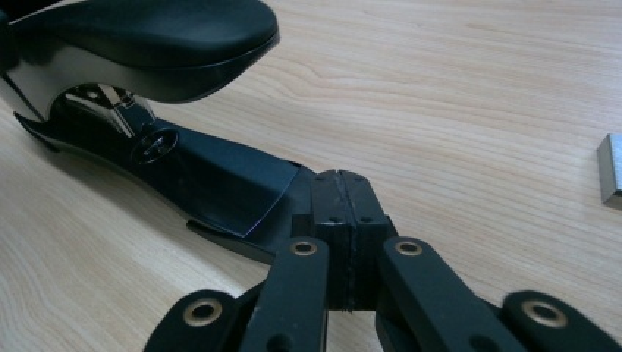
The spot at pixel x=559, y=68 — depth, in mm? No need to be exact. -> Its depth is about 200 mm.
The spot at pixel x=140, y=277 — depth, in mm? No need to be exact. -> Its depth is about 140 mm.
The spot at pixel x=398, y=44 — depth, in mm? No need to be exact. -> Its depth is about 244 mm.
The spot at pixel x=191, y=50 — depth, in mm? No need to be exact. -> Its depth is about 77 mm.
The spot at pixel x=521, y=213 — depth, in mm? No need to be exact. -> Its depth is about 136 mm.
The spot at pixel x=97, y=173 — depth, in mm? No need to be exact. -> Its depth is about 190 mm.
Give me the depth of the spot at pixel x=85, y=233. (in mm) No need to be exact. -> The depth is 161 mm.
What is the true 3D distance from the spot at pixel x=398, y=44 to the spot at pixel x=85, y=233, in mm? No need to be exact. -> I get 239 mm.
